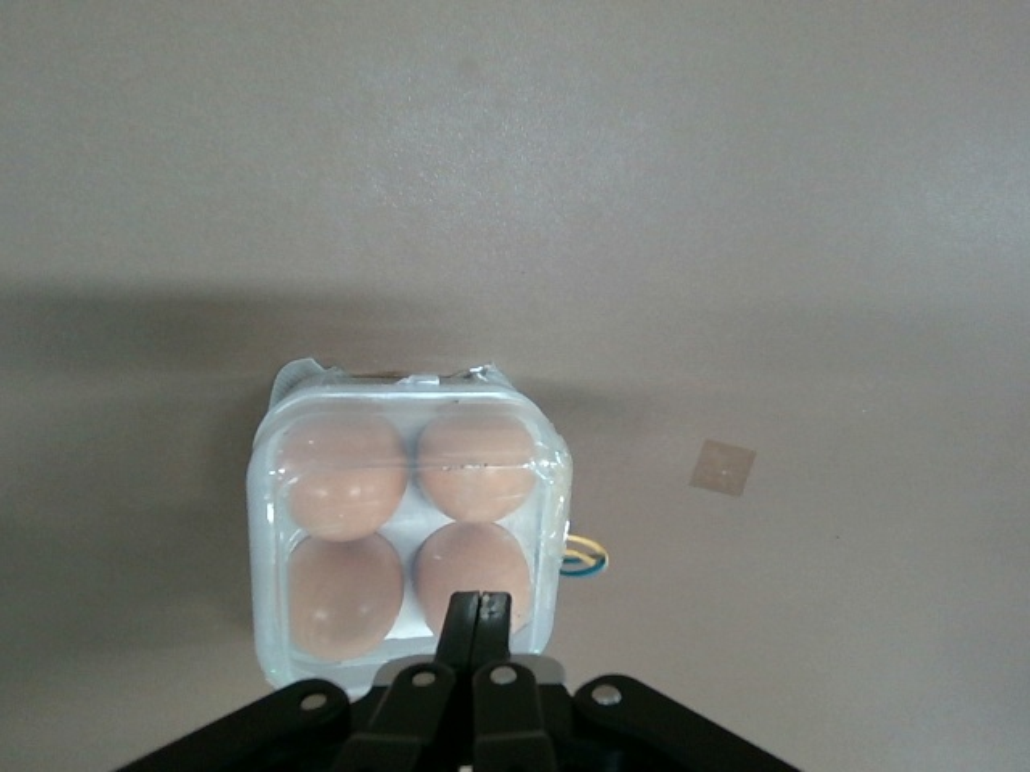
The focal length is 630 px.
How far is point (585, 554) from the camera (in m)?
0.286
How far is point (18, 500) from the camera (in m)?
0.221
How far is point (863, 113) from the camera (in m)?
0.269
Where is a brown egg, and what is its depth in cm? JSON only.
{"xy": [345, 586], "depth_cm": 20.8}
